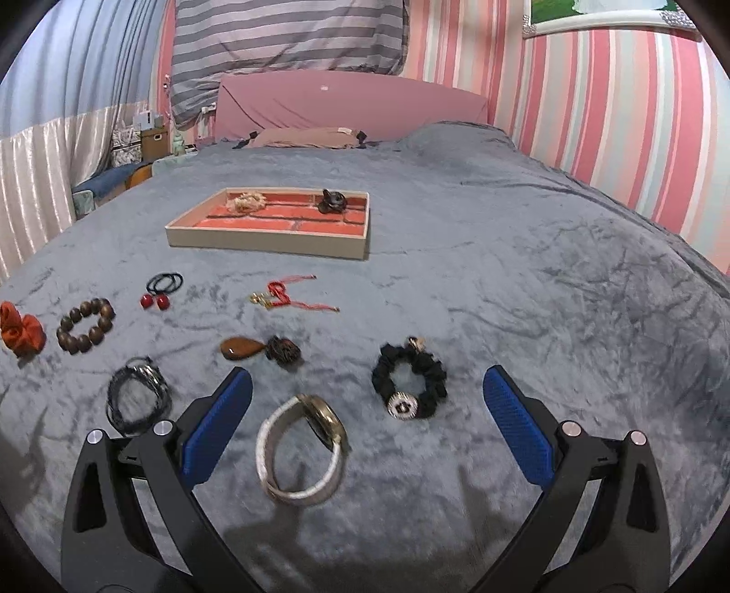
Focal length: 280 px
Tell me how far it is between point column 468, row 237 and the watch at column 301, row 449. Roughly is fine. Around 44 cm, point to point.
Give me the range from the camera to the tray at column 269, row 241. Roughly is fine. 38 cm.
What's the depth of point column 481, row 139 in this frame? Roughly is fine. Roughly 139 cm from the viewpoint.
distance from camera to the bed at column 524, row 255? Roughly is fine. Roughly 42 cm.
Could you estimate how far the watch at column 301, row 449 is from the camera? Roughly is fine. Somewhere near 17 cm.
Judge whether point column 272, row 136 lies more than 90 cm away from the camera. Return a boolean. true
